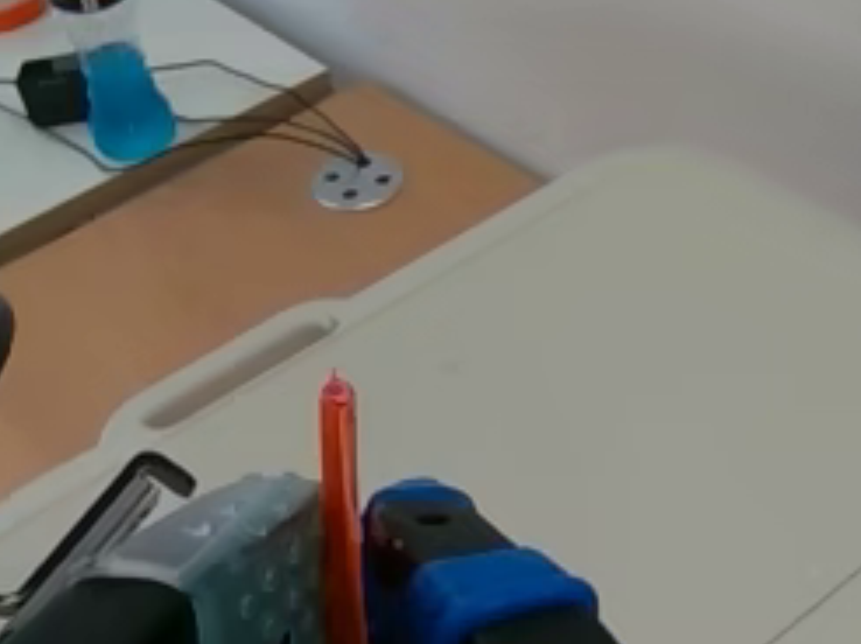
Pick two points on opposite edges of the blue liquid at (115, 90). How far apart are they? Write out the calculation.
True size ≈ 9.1 cm
Endpoints: (95, 51), (147, 154)
Apparent size = sqrt((147 - 95)^2 + (154 - 51)^2) = 115 px
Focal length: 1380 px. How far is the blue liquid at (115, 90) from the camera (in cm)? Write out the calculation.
Depth = focal length * true size / apparent size = 1380 * 9.1 / 115 = 109.2 cm
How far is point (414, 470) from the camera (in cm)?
58.0
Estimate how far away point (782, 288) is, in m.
0.637
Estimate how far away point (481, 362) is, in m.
0.621
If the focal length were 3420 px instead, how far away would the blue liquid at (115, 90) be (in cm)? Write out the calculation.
Depth = focal length * true size / apparent size = 3420 * 9.1 / 115 = 270.6 cm
